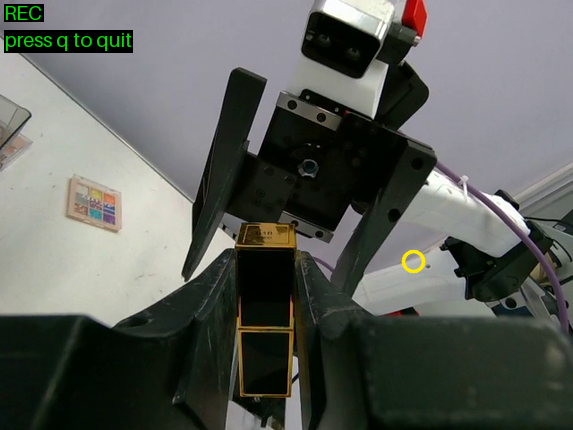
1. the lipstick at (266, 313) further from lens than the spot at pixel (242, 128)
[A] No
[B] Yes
[A]
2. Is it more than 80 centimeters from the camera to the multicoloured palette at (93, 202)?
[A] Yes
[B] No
[B]
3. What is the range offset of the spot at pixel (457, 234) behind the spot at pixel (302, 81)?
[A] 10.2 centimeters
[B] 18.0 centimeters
[B]
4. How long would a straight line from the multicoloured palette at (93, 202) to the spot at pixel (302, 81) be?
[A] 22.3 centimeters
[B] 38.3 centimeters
[B]
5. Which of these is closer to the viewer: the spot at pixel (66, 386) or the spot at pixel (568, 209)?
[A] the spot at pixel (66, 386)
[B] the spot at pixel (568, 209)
[A]
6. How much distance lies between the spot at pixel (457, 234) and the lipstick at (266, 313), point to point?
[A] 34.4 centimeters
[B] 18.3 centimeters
[A]
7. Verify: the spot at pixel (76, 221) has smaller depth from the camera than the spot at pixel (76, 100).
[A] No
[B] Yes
[B]
